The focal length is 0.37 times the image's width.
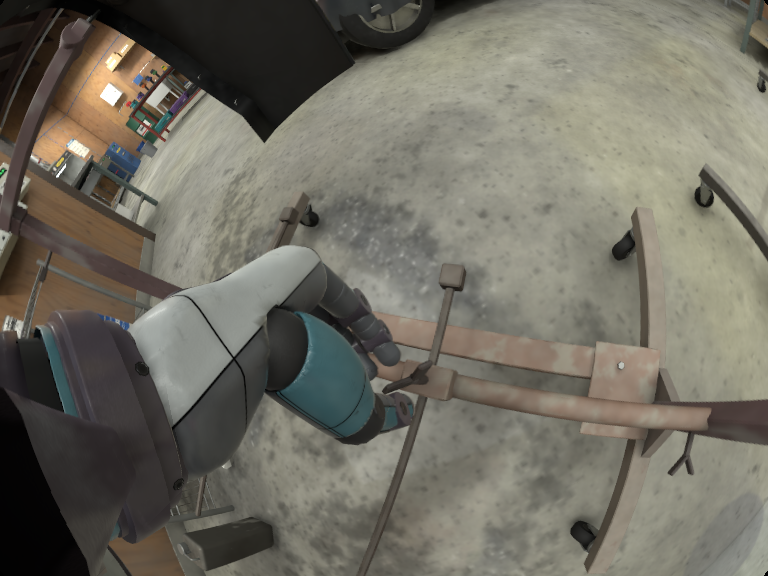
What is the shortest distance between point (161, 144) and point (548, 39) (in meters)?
5.51

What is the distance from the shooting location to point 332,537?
0.54 m

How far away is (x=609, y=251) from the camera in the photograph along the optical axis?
0.51 meters

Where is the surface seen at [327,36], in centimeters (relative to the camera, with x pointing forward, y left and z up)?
(28.6, 7.9, 35.0)

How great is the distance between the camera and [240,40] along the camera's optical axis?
0.30m

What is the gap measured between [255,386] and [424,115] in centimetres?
105.3

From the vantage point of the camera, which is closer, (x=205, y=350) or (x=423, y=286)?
(x=205, y=350)

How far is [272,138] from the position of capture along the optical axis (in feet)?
4.28

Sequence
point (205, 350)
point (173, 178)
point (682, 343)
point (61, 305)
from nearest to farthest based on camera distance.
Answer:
point (205, 350)
point (682, 343)
point (61, 305)
point (173, 178)

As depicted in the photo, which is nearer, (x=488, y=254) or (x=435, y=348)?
(x=435, y=348)

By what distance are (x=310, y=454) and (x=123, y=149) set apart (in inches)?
285.28

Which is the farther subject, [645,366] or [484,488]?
[484,488]

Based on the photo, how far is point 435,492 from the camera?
503 millimetres

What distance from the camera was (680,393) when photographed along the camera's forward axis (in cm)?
34.3

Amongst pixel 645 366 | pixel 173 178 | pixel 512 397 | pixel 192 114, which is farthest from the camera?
pixel 192 114

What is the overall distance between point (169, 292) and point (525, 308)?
0.76 meters

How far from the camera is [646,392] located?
0.982ft

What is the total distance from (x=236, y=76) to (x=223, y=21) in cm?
11.8

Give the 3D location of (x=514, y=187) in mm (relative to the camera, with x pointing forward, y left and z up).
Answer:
(663, -339, 261)

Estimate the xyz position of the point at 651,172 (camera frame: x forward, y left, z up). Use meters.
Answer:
(0.499, -0.736, 0.318)

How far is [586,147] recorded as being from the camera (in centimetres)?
60.5

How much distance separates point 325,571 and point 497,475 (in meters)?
0.56

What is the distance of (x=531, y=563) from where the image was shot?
13.80 inches
